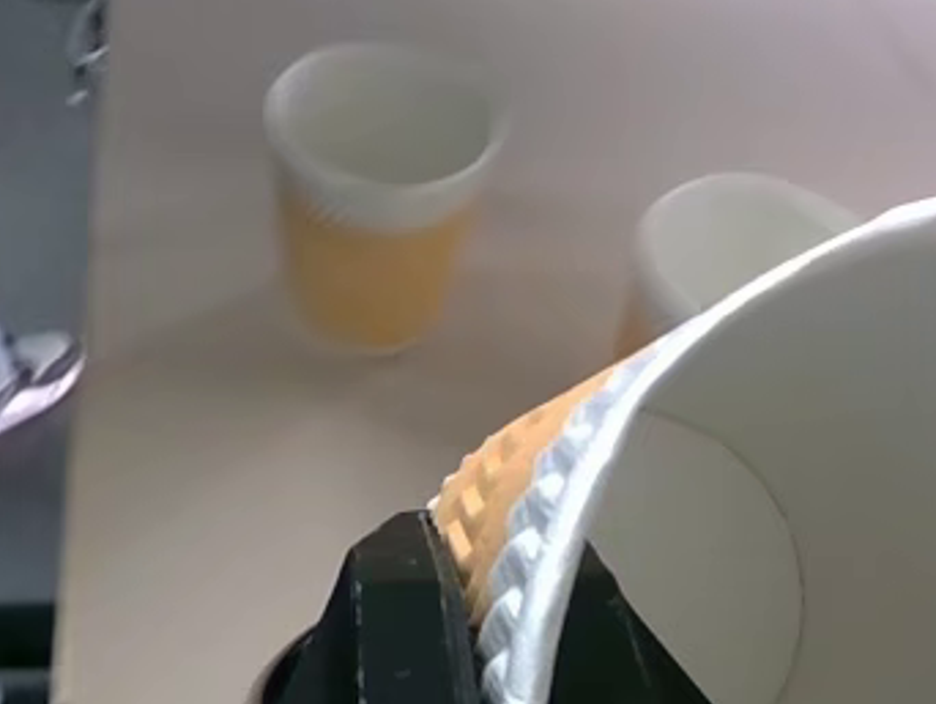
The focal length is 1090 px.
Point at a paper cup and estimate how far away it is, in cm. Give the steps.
Position in the image: (400, 217)
Opposite edges: (311, 328), (407, 48)
Span in pixels = sqrt((407 - 311)^2 + (328 - 48)^2) = 296 px
True span ≈ 10.2 cm
Distance = focal length * true span / span in pixels = 1090 * 10.2 / 296 = 37.6 cm
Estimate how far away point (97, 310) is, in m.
0.395
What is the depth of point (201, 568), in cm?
33.4
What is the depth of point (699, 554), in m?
0.137
